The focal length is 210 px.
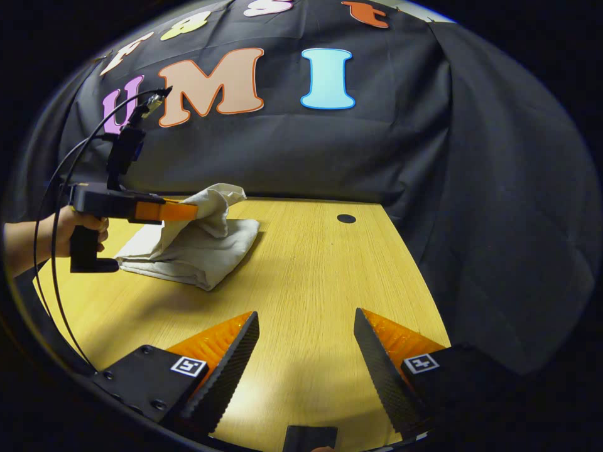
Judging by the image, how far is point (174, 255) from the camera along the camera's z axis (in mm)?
338

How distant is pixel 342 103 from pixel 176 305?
0.696 m

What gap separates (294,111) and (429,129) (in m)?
0.441

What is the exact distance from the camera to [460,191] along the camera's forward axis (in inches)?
19.49

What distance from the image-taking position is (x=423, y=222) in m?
0.631

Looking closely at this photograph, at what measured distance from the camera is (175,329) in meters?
0.227

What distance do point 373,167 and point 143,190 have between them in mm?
926

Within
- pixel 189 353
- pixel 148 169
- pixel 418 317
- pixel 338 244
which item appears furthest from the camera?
pixel 148 169

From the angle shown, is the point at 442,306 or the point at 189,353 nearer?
the point at 189,353

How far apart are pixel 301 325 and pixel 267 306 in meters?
0.067

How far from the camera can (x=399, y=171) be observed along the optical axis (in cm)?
57.9

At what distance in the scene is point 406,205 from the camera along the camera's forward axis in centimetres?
61.6

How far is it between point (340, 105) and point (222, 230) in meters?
0.512

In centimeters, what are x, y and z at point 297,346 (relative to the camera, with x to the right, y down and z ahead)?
(-0.6, 18.4, 22.7)

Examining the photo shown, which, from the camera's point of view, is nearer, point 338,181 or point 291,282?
point 291,282

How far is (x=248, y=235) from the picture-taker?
0.429 metres

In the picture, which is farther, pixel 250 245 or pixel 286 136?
pixel 286 136

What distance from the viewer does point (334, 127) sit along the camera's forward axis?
0.528 m

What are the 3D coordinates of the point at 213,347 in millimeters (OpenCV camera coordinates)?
(-51, 78, 87)

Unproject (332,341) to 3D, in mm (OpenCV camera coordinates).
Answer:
(42, 181, 232)

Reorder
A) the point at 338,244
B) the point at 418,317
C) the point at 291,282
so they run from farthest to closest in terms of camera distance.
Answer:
the point at 338,244
the point at 291,282
the point at 418,317

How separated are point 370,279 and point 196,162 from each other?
68.2cm

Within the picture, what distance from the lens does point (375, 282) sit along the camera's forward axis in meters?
0.338
